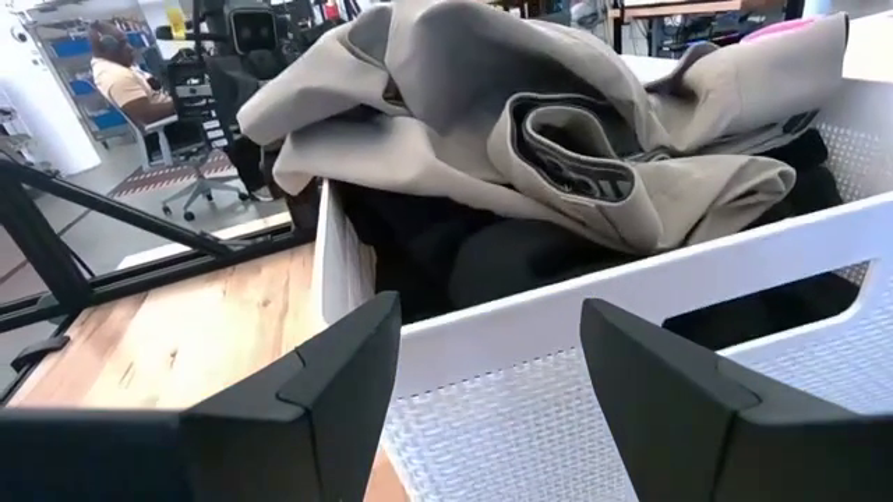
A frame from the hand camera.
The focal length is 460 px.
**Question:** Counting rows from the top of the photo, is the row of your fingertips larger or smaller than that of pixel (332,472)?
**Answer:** The row number is smaller for the fingertips.

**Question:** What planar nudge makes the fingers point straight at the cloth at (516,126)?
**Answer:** Slide 0.024 m right and 0.035 m up.

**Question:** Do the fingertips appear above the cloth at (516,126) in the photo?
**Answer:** No.

